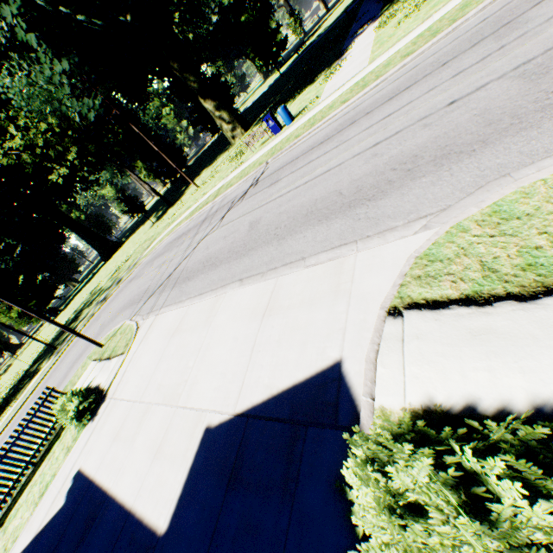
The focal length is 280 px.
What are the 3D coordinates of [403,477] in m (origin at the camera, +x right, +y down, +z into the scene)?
(1.06, 1.67, 2.30)

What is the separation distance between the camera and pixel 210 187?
2295cm

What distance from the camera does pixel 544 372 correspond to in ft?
8.28

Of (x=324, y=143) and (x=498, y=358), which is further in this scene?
(x=324, y=143)

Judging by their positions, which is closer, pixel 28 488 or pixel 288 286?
pixel 288 286

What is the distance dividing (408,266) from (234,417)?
154 inches

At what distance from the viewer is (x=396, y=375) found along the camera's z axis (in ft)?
11.2

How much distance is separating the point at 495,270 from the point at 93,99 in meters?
29.2

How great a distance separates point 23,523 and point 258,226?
11246 millimetres

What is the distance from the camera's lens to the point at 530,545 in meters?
1.79

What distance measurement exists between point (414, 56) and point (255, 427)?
42.0ft

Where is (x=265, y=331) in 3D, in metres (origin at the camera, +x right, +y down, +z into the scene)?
(-0.22, 1.14, 5.75)

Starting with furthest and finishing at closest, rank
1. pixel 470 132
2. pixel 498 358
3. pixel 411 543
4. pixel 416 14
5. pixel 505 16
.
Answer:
pixel 416 14, pixel 505 16, pixel 470 132, pixel 498 358, pixel 411 543

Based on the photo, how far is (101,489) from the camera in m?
6.34

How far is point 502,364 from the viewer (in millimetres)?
2768

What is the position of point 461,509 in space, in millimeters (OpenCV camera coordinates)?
(1396, 1753, 2082)

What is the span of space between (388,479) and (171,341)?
756 cm

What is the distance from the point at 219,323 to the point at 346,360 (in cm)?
412

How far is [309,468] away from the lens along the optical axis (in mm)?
3498

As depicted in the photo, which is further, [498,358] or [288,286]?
[288,286]

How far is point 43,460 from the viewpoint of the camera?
9.94 meters

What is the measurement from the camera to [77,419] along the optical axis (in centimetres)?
932

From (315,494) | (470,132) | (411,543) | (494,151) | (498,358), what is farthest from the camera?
(470,132)
